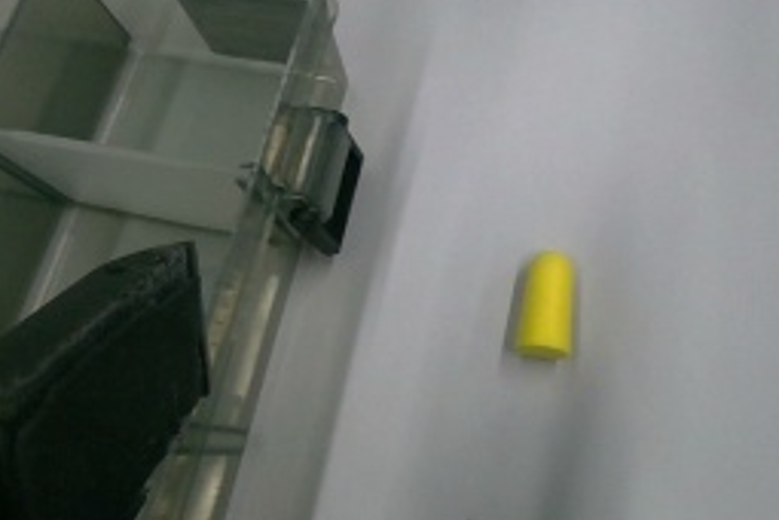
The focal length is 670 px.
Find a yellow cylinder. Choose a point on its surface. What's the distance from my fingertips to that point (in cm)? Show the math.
Where the fingertips would meet: pixel (527, 267), depth ≈ 11.4 cm
Yellow cylinder: pixel (545, 304), depth ≈ 14.9 cm
Forward = object depth − fingertip depth = 14.9 − 11.4 = 3.5 cm
Right of the fingertips ≈ 0.7 cm
Down from the fingertips ≈ 1.1 cm
Straight-line distance = √(forward² + right² + down²) = √(3.5² + 0.7² + 1.1²) = 3.7 cm
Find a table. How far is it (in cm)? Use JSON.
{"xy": [740, 87], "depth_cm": 18.0}
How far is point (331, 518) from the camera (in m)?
0.147
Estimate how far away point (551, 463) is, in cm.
14.9
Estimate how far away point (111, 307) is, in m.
0.067
